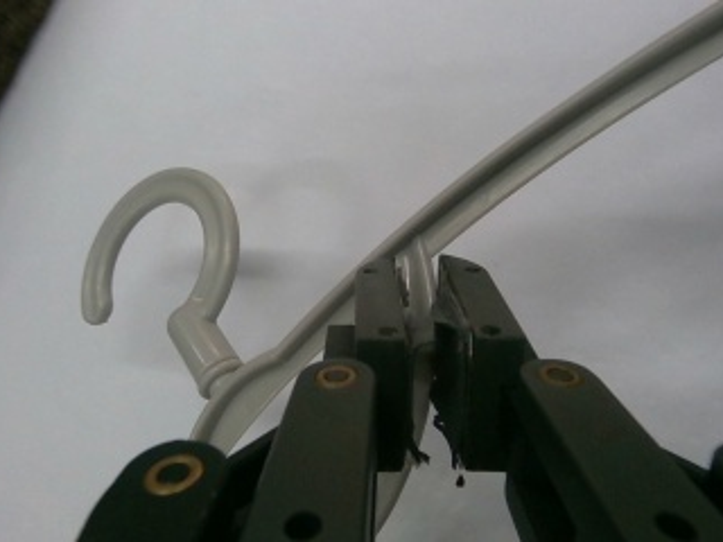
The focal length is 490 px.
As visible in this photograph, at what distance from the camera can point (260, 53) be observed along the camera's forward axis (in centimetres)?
23.4

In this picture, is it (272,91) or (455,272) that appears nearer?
(455,272)

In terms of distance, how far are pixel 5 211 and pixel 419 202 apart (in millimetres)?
231

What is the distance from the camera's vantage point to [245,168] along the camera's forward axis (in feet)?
0.70

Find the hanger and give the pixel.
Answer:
(529,159)

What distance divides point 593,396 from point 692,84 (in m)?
0.14

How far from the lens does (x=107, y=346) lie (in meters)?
0.21

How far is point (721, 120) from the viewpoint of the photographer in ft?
0.48

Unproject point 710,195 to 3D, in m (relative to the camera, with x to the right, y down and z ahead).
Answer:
(0.103, -0.022, 0.140)

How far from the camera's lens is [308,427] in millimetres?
61

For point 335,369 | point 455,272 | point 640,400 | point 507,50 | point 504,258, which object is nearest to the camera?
point 335,369

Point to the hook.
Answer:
(220, 238)

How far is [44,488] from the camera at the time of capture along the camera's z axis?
0.20 m

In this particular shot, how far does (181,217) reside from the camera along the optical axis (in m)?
0.22

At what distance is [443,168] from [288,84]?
89 millimetres

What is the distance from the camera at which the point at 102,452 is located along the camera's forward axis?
19.5cm

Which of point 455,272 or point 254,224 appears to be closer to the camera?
point 455,272

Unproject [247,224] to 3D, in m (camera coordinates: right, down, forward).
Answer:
(-0.047, -0.019, 0.203)

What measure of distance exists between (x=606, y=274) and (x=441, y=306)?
0.263 ft
